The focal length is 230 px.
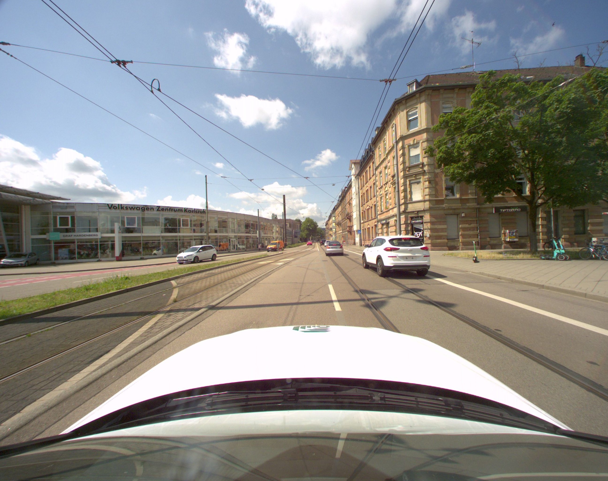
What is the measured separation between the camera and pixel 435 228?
21.7 metres

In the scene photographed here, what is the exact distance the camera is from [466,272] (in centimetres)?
927

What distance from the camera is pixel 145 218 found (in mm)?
34470

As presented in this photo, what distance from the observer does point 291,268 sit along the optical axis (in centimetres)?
1245

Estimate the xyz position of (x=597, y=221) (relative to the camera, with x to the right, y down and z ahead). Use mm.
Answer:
(27015, -1595, 21260)

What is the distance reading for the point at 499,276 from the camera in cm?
806

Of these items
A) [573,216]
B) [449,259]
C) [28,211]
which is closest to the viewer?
[449,259]

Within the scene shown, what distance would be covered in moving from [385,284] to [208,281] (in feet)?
22.0

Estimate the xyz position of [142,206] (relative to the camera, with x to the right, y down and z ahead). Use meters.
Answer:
(-22.57, -4.44, 31.05)

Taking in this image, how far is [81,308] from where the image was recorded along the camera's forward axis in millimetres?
5701

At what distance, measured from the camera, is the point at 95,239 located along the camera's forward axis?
29.5 m

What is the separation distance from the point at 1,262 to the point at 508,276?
45012mm

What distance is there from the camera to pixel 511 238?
21.2 metres

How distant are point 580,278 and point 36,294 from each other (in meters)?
17.7

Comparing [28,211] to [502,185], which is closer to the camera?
[502,185]

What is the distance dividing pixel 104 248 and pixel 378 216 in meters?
40.7

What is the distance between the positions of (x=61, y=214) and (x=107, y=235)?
587 cm

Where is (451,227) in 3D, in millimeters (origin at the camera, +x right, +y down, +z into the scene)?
(13820, -1113, 21884)

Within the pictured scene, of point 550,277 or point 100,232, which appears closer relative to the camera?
point 550,277

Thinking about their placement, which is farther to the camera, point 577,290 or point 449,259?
point 449,259

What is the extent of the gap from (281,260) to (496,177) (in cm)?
1621

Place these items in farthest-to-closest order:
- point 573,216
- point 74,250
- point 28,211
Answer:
1. point 74,250
2. point 28,211
3. point 573,216

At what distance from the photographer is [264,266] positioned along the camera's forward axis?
1404 centimetres
